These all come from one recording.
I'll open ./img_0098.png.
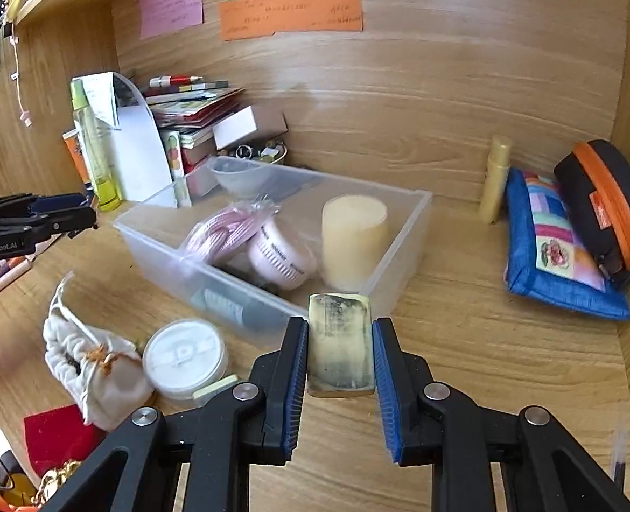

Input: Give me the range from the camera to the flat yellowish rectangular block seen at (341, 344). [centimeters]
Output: 11.7 cm
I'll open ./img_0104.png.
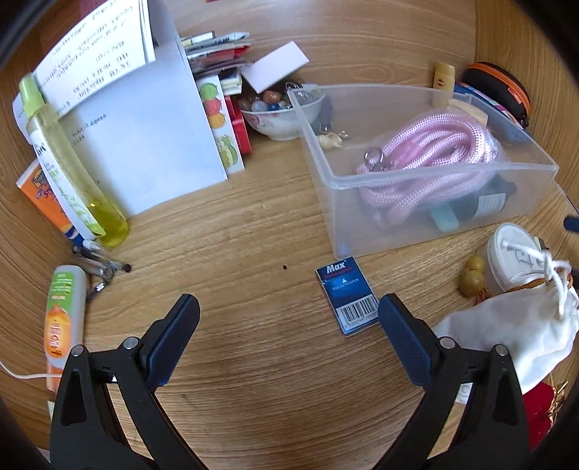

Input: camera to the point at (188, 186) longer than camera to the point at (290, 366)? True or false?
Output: true
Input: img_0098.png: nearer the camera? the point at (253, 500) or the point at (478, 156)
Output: the point at (253, 500)
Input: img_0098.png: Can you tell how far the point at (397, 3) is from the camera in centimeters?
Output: 28.7 cm
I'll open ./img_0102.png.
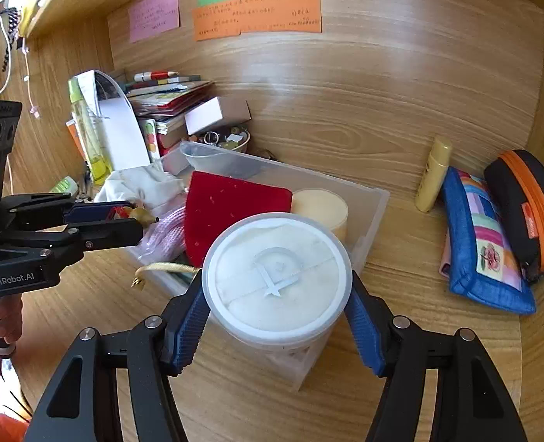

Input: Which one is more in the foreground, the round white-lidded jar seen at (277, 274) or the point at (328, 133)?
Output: the round white-lidded jar seen at (277, 274)
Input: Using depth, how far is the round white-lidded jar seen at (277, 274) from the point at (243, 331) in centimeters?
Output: 2.7 cm
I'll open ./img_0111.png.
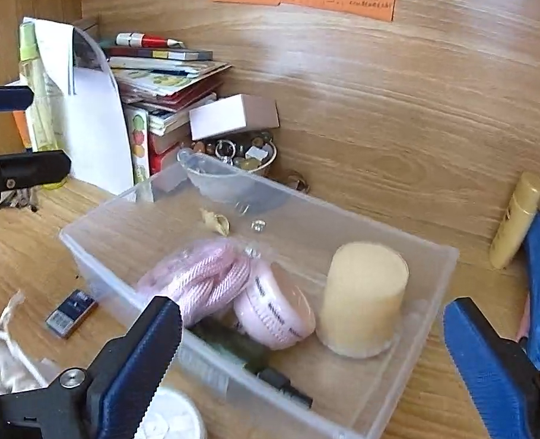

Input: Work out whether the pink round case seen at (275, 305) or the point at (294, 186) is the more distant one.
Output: the point at (294, 186)
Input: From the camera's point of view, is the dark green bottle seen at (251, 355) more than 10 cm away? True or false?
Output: true
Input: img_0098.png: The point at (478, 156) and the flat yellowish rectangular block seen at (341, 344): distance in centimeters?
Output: 34.5 cm
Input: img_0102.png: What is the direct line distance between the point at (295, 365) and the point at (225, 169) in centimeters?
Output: 24.6 cm
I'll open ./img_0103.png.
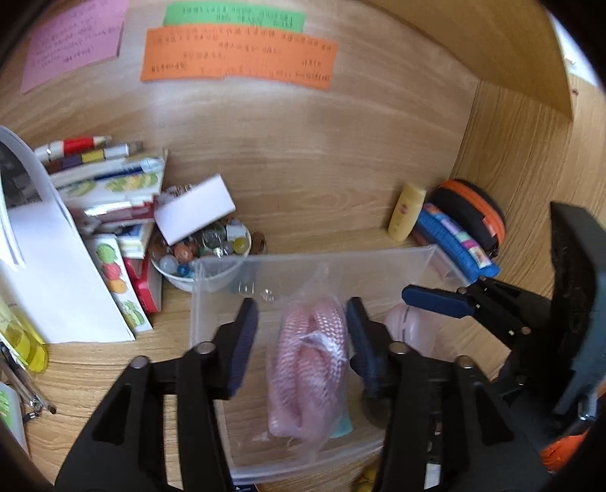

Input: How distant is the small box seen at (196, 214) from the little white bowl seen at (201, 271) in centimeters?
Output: 5.4 cm
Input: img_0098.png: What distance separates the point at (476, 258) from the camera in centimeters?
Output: 31.6 cm
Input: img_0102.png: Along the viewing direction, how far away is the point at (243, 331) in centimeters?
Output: 8.3 cm
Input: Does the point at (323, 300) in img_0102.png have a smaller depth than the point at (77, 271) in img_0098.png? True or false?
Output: true
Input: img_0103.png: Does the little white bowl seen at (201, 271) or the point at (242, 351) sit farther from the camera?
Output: the little white bowl seen at (201, 271)
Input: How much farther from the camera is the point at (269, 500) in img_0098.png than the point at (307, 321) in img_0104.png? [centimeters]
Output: 3.2 cm
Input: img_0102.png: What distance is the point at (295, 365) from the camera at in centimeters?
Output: 9.8 cm
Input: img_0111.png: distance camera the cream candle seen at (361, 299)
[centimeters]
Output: 22.2 cm
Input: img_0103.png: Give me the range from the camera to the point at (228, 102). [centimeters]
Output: 19.9 cm
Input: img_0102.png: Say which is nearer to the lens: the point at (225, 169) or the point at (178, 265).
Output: the point at (178, 265)
